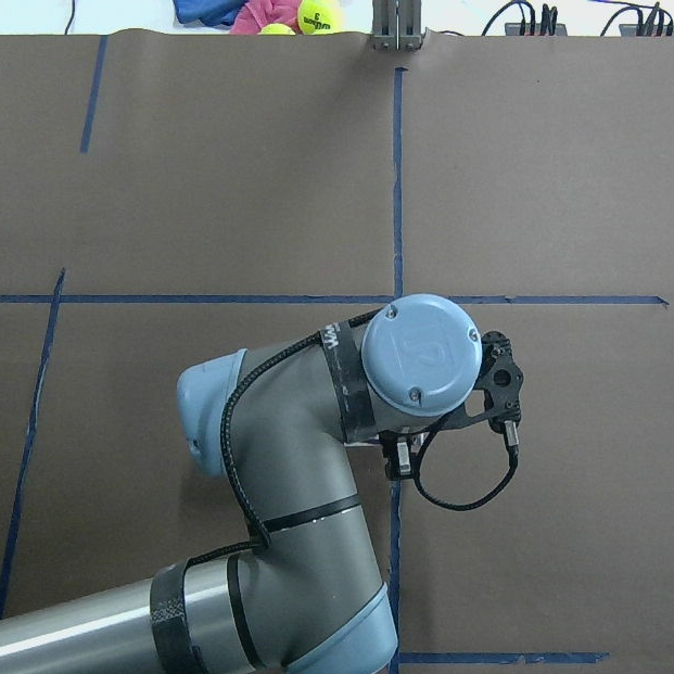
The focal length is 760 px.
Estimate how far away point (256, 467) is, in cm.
47.1
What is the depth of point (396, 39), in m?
1.009
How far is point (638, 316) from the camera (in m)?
0.893
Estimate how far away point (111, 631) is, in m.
0.473
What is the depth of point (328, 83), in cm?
101.7
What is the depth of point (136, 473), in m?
0.820
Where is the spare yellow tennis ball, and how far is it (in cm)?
(315, 16), 112.1 cm
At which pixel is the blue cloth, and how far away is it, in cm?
(190, 13), 117.4 cm
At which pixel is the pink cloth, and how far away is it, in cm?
(256, 14), 115.8 cm
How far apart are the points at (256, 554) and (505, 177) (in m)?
0.638
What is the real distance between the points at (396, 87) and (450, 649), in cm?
71.5
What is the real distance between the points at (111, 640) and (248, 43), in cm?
84.1
